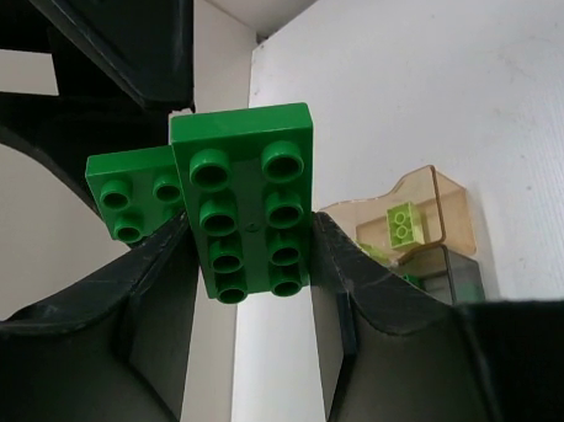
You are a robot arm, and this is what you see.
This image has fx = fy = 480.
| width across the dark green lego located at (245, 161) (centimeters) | 3.2 |
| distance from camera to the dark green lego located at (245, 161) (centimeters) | 11.1 |
